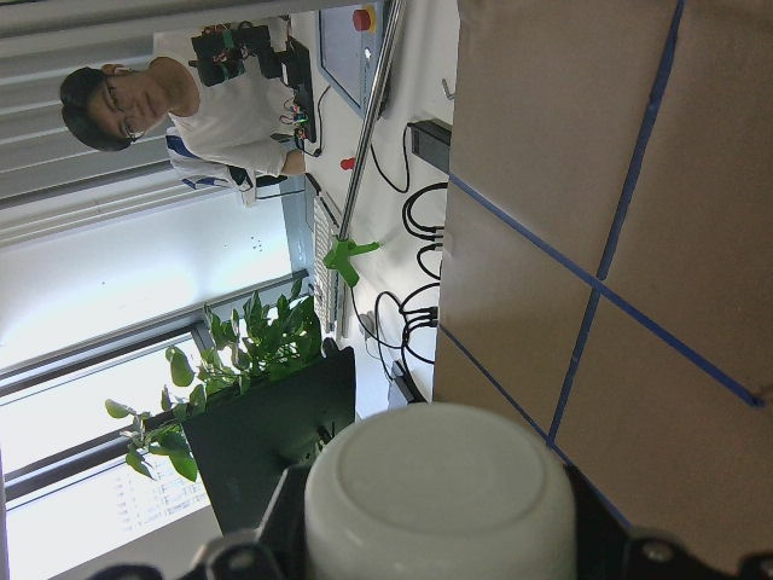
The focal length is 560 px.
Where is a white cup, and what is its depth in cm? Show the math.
Location: (441, 489)
Opposite edges: (306, 491), (570, 491)
Span in pixels = 570 - 306 = 264 px
True span ≈ 5.7 cm
Distance from the camera = focal length · true span / span in pixels = 560 · 5.7 / 264 = 12.1 cm
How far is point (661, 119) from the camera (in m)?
0.405
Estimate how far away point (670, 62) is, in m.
0.385
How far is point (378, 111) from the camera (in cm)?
90.7
